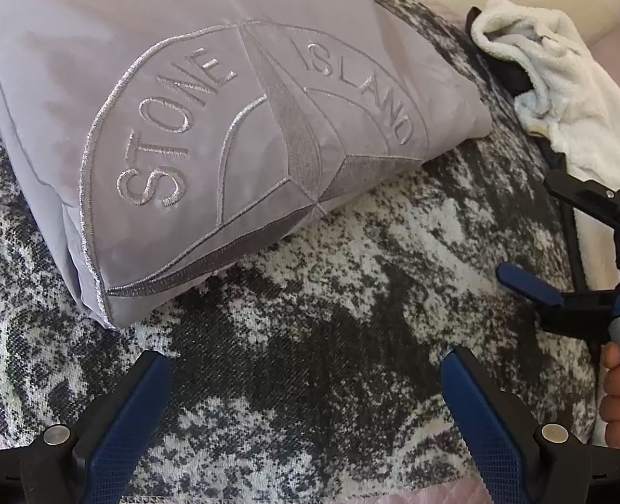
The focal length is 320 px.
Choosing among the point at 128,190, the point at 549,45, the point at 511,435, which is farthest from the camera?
the point at 549,45

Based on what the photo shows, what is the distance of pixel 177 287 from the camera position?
0.352 ft

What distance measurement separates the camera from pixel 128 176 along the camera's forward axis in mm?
89

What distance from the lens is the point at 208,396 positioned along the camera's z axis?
0.111m

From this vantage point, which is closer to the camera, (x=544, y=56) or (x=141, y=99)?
(x=141, y=99)

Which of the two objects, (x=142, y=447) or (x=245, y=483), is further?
(x=245, y=483)

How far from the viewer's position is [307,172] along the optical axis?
0.128m

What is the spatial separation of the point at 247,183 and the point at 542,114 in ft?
1.225

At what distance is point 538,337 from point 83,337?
0.288m

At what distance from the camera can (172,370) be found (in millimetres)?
109

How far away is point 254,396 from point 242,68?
130mm

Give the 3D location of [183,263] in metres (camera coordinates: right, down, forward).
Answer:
(-0.041, 0.004, 0.102)

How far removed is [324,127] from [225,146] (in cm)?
4.6

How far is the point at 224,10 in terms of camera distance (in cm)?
12.0

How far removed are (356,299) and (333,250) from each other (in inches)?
1.00

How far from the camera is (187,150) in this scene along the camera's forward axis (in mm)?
101

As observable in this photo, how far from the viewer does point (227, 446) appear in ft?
0.350

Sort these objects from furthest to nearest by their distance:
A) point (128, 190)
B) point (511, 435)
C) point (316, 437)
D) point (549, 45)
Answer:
point (549, 45)
point (316, 437)
point (128, 190)
point (511, 435)

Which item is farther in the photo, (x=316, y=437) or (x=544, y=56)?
(x=544, y=56)

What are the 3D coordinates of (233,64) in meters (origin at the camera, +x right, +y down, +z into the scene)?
(-0.031, -0.075, 0.116)

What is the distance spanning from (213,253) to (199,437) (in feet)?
0.223

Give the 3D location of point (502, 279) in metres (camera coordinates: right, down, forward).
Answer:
(0.131, 0.019, 0.199)

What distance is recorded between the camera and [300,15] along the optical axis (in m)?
0.142
